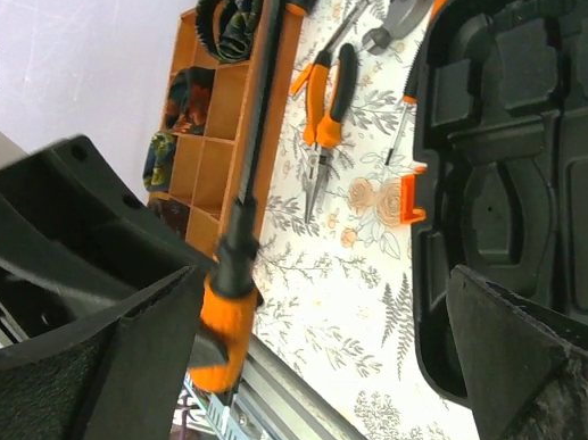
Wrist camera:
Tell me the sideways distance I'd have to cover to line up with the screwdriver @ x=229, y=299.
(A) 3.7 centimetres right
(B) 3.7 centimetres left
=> B
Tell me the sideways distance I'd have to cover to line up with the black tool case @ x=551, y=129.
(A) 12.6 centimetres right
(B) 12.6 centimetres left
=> A
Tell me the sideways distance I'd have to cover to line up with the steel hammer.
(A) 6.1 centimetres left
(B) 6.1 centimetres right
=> B
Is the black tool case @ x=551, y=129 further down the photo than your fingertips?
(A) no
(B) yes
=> A
